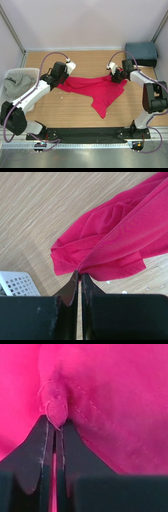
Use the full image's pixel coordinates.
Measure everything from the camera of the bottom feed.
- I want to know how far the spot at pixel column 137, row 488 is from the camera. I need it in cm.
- 3.5 cm
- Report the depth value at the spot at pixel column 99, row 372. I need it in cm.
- 15.6 cm
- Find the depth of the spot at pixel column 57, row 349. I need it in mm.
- 156 mm
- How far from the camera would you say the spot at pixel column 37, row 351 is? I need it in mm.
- 175 mm
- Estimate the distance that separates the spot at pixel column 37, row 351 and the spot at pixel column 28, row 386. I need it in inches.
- 0.8 in
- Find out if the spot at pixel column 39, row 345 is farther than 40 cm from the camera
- Nope
